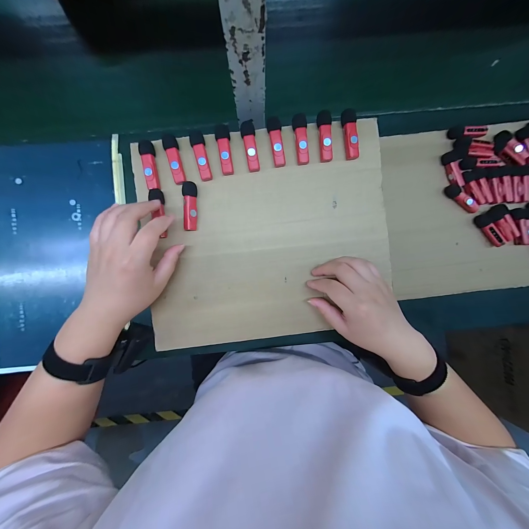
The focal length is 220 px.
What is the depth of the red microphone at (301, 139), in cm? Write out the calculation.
Edge pixels: (299, 113), (302, 165)
True span parallel to the image plane ≈ 7.1 cm
Apparent span = √((302 - 299)² + (165 - 113)²) = 52 px
Depth = focal length · true span / apparent span = 220 · 7.1 / 52 = 30.0 cm
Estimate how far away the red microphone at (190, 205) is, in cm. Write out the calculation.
Edge pixels: (189, 181), (189, 231)
True span parallel to the image plane ≈ 6.8 cm
Apparent span = 231 - 181 = 50 px
Depth = focal length · true span / apparent span = 220 · 6.8 / 50 = 29.9 cm
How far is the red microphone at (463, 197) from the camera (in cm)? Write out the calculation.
Edge pixels: (445, 186), (478, 210)
True span parallel to the image plane ≈ 7.2 cm
Apparent span = √((478 - 445)² + (210 - 186)²) = 41 px
Depth = focal length · true span / apparent span = 220 · 7.2 / 41 = 38.6 cm
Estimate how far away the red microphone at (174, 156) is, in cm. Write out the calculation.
Edge pixels: (167, 134), (182, 183)
True span parallel to the image plane ≈ 7.0 cm
Apparent span = √((182 - 167)² + (183 - 134)²) = 51 px
Depth = focal length · true span / apparent span = 220 · 7.0 / 51 = 30.2 cm
